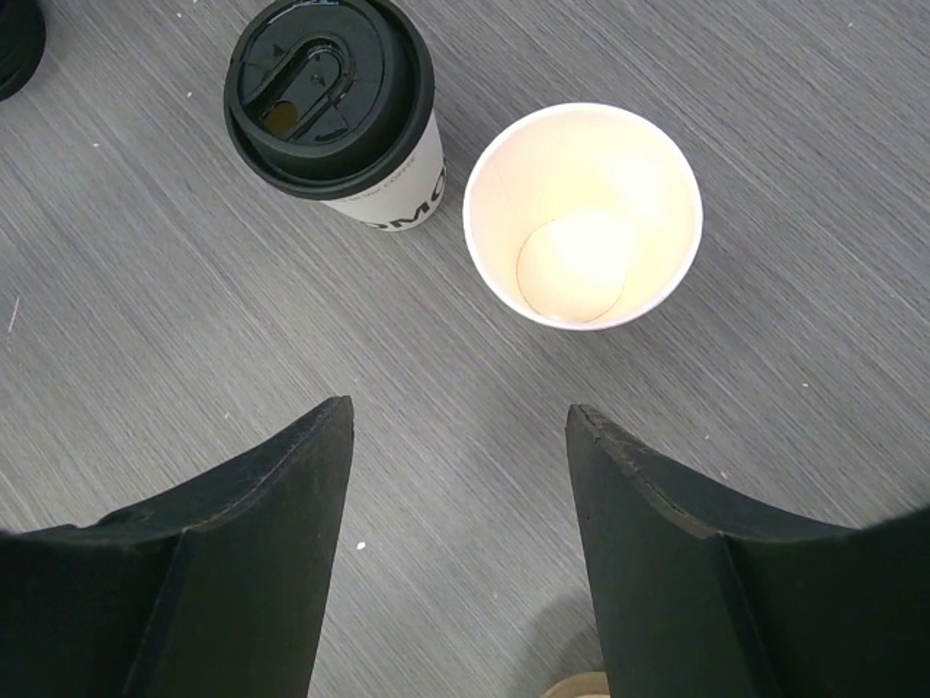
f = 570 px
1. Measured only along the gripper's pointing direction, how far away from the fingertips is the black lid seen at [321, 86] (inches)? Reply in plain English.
In the pointing direction, the distance still to close between the jaws and the black lid seen at [321, 86] is 5.5 in.
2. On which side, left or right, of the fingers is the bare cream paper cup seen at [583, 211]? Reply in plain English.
The bare cream paper cup seen at [583, 211] is positioned to the gripper's right.
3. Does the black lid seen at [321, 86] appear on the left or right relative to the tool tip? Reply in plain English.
Compared with the jaws, the black lid seen at [321, 86] is off to the left.
